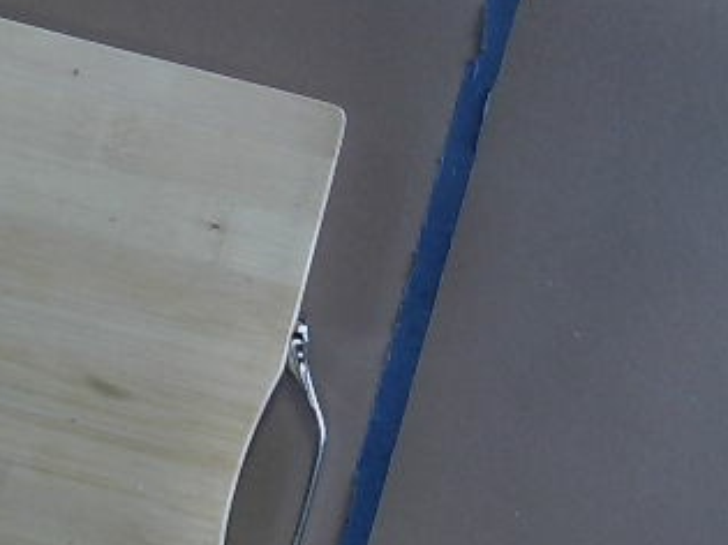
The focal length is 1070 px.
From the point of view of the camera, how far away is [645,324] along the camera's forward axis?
0.338 meters

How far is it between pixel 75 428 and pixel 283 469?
66mm

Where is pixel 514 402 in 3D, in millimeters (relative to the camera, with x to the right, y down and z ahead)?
(47, 41, 336)

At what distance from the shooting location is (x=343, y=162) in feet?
1.095

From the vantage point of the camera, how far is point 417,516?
335 mm

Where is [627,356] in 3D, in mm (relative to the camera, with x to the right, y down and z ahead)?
(82, 27, 338)

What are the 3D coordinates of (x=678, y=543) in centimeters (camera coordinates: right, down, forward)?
(9.9, 8.6, 33.8)

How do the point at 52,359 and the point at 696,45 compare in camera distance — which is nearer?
the point at 52,359

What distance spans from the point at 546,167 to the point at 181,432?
13.9 centimetres

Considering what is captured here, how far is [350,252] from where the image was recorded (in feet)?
1.096

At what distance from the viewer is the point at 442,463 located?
0.335m

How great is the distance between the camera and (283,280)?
0.323m

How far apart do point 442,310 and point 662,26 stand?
10.9cm

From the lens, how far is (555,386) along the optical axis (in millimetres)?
337

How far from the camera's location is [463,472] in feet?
1.101

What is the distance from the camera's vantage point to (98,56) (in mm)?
323

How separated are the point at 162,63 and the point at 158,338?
8.3 centimetres

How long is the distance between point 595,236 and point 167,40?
0.145 metres

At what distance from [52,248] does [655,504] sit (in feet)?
0.667
